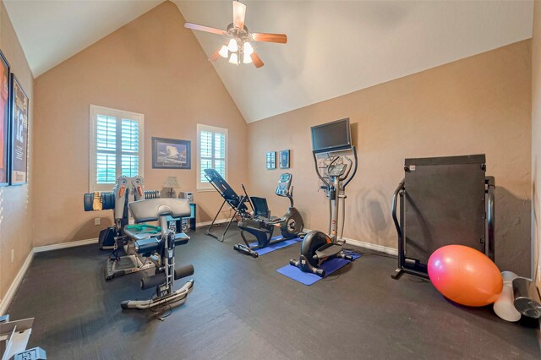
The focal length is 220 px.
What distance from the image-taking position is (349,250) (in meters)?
3.94

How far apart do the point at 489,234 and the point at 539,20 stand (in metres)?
2.24

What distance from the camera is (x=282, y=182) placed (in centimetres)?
457

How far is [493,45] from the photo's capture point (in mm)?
2902

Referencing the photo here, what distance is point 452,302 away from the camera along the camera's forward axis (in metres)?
2.33

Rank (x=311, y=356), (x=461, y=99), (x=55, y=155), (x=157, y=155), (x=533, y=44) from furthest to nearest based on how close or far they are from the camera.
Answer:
(x=157, y=155), (x=55, y=155), (x=461, y=99), (x=533, y=44), (x=311, y=356)

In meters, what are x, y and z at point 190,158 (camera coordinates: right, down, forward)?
(-2.10, -0.57, 5.66)

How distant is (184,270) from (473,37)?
15.6 ft

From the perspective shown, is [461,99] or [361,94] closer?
[461,99]

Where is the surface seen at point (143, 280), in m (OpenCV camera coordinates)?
(-1.24, 0.99, 2.11)

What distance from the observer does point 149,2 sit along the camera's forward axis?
4504mm

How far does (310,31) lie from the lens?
3.93 meters

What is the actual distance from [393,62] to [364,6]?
1008 millimetres

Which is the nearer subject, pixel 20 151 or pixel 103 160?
pixel 20 151

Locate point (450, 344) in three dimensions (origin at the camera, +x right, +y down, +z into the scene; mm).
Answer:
(1458, 1335, 1747)

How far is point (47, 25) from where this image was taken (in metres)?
2.81

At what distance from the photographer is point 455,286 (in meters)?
2.15

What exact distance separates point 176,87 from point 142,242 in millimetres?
4485

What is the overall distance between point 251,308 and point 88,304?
171 cm

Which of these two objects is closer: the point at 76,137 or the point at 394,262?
the point at 394,262

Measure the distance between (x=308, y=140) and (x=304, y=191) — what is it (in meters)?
1.23

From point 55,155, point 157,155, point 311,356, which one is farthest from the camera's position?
point 157,155

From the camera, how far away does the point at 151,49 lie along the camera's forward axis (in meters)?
4.98
